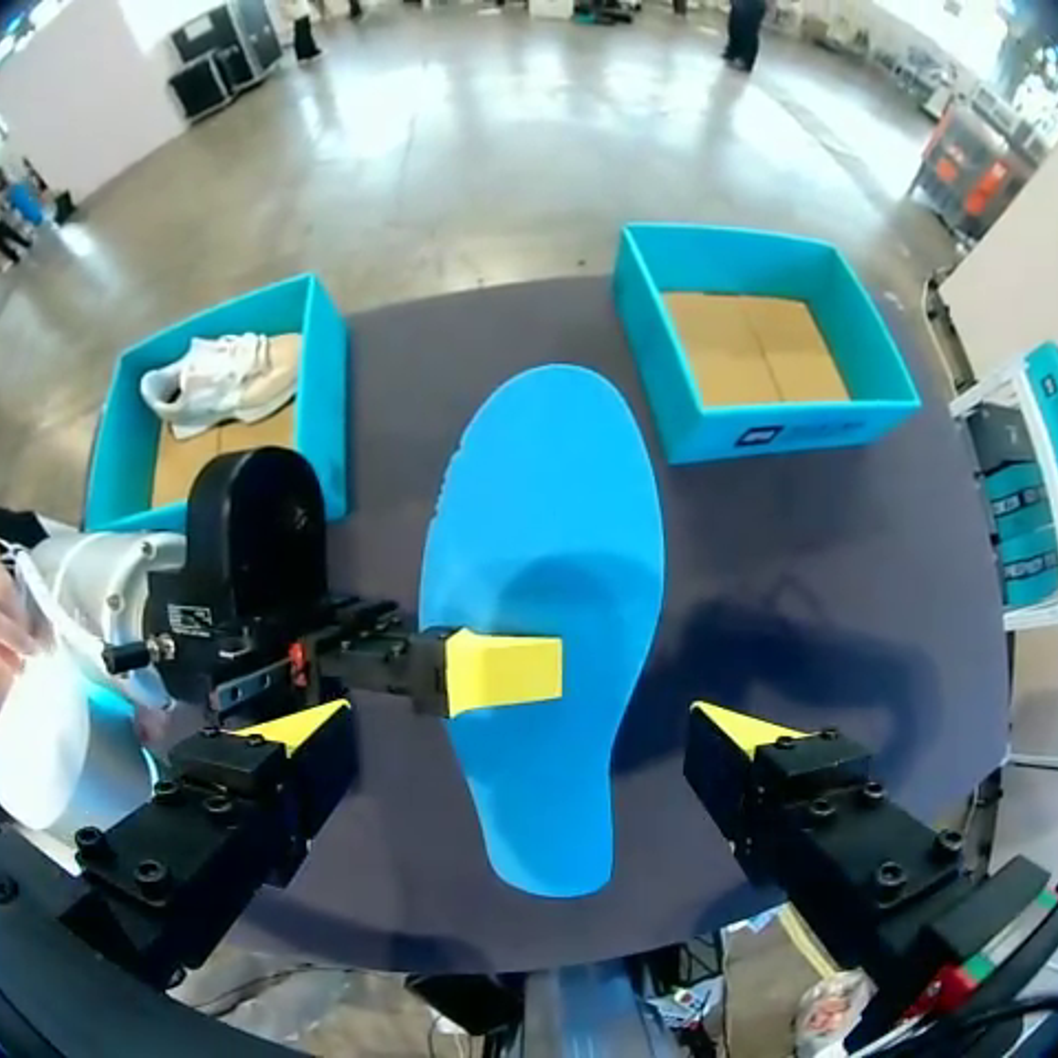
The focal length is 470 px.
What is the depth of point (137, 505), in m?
0.53
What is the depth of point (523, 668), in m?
0.15
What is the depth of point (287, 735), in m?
0.08
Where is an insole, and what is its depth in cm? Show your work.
Pixel: (547, 598)
Endpoints: (418, 604), (650, 648)
Apparent size = √((650 - 418)² + (648 - 604)²) = 236 px
True size ≈ 8.5 cm
Depth = focal length · true size / apparent size = 470 · 8.5 / 236 = 16.9 cm
